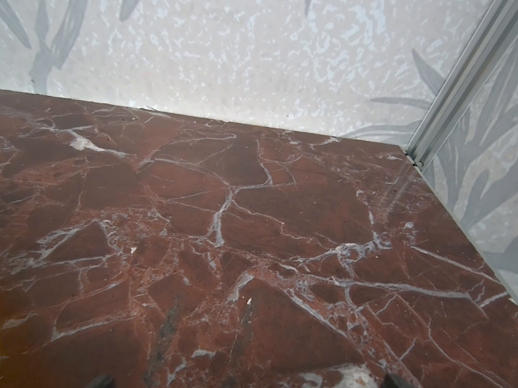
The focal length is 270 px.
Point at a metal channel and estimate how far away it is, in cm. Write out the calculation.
Position in the image: (459, 93)
Opposite edges: (456, 64), (484, 83)
Size in the image = √((484 − 456)² + (83 − 64)²) = 34 px
Actual size ≈ 4.5 cm
Depth = focal length × actual size ÷ size in the image = 270 × 4.5 ÷ 34 = 35.7 cm
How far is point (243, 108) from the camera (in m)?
0.423
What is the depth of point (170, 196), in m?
0.268
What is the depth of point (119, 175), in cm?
27.8
